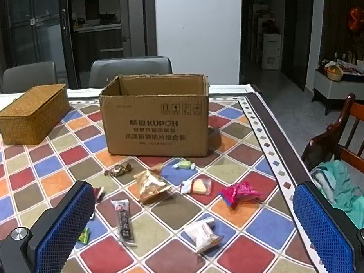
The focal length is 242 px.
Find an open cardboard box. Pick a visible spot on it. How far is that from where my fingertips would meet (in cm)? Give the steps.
Where the fingertips would meet: pixel (196, 177), depth ≈ 12.9 cm
Open cardboard box: pixel (155, 131), depth ≈ 49.9 cm
Forward = object depth − fingertip depth = 49.9 − 12.9 = 37.0 cm
Right of the fingertips ≈ -8.1 cm
Down from the fingertips ≈ 0.6 cm
Distance = √(forward² + right² + down²) = √(37.0² + (-8.1)² + 0.6²) = 37.9 cm
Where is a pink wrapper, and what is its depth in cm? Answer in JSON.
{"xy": [240, 192], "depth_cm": 38.8}
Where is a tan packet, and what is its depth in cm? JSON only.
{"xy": [154, 185], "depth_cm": 40.7}
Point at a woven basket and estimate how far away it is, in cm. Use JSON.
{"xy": [32, 119], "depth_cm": 54.1}
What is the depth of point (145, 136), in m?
0.505
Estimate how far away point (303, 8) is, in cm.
272.5
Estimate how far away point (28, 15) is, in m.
1.562
